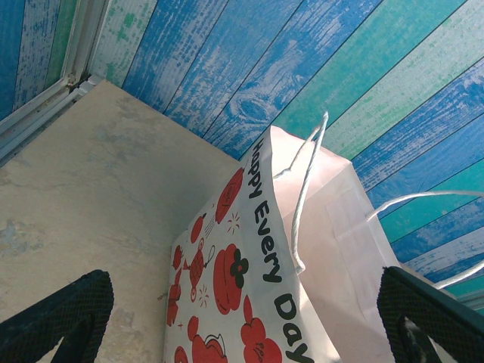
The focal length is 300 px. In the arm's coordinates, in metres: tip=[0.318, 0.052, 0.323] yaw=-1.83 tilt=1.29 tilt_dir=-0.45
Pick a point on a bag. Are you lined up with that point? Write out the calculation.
Bag: at (240, 306)
Going straight down, the gripper lands: below the image
Offset right in the image ≈ 0.070 m
Offset up in the image ≈ 0.043 m
Image right, in the arm's axes = (cos(yaw), sin(yaw)) = (cos(-1.83), sin(-1.83)) = (-0.256, -0.967)
Image up, in the arm's axes = (-sin(yaw), cos(yaw)) = (0.967, -0.256)
Move = offset right × image right + offset up × image up = 0.070 × (-0.256, -0.967) + 0.043 × (0.967, -0.256) = (0.024, -0.079) m
Goal = tip + move = (0.318, 0.052) + (0.024, -0.079) = (0.342, -0.027) m
Length of the move = √(0.024² + (-0.079)²) = 0.083 m
Lined up (within 0.02 m)? 0.083 ≥ 0.02, so no
